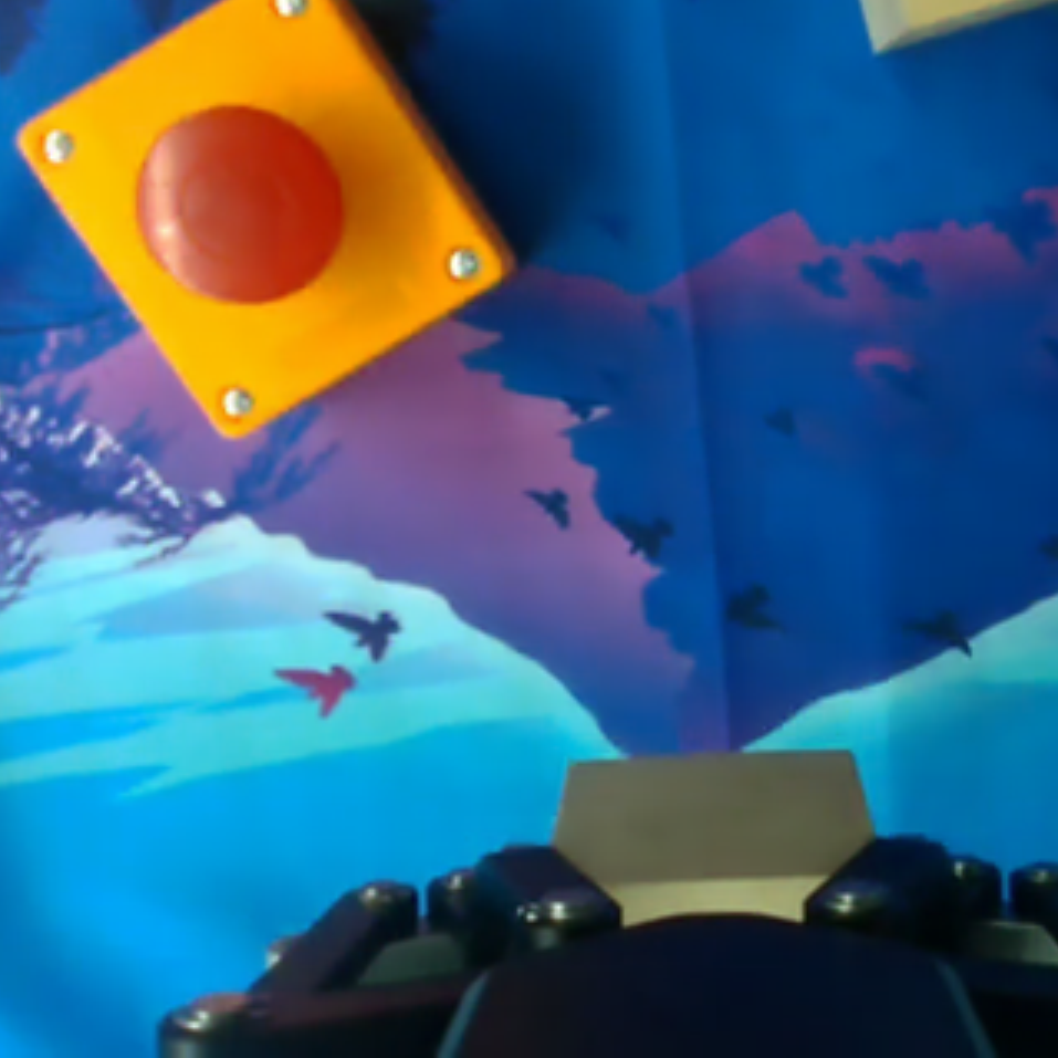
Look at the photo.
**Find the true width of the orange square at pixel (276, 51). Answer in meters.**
0.074

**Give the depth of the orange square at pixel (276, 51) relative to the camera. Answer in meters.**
0.313

